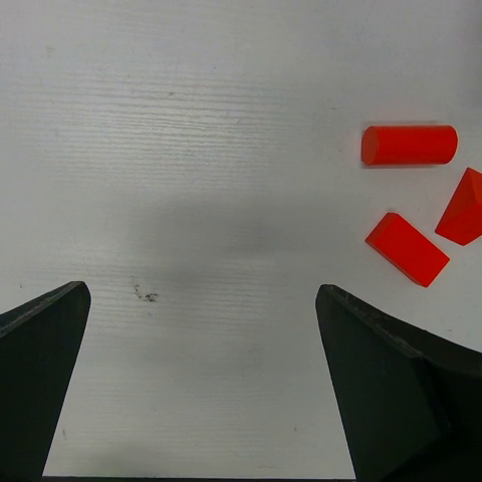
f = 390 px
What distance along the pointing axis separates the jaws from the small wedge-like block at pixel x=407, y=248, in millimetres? ~79 mm
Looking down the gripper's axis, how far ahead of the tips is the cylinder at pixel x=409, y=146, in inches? ~4.4 in
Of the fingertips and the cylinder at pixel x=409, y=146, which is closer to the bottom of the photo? the fingertips
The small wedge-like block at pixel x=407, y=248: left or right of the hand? right
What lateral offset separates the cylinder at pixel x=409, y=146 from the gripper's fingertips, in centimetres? right by 11.9 cm
